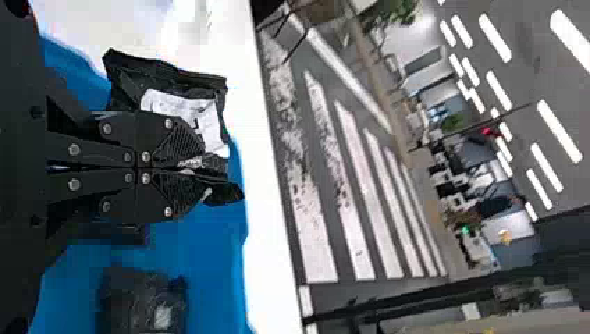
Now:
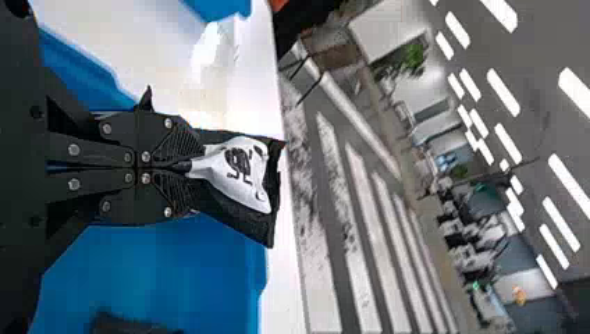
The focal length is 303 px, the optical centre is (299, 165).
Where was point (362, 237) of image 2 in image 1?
[354, 192]
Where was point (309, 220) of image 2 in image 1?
[302, 179]
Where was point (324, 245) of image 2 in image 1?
[317, 202]
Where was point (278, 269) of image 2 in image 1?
[263, 224]
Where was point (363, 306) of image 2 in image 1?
[357, 256]
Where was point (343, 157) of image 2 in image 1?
[332, 115]
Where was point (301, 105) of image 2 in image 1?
[287, 63]
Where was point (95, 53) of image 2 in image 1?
[66, 34]
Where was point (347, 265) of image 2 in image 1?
[340, 219]
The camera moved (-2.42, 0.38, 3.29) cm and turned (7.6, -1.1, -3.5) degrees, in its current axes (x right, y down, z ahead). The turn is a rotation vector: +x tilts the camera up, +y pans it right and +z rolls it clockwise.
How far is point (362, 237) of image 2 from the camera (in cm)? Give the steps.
In image 1: (354, 192)
Lens distortion: small
Corrected for the turn = (354, 192) rotated by (-7.6, 1.1, 3.5) degrees = (358, 237)
Parallax in x = 358 - 362 = -4 px, too small to triangulate
Estimated depth ≈ 302.0 cm
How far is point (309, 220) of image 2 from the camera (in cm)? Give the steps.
In image 1: (302, 179)
Lens distortion: small
Corrected for the turn = (302, 179) rotated by (-7.6, 1.1, 3.5) degrees = (306, 220)
Parallax in x = 306 - 309 = -3 px, too small to triangulate
Estimated depth ≈ 220.1 cm
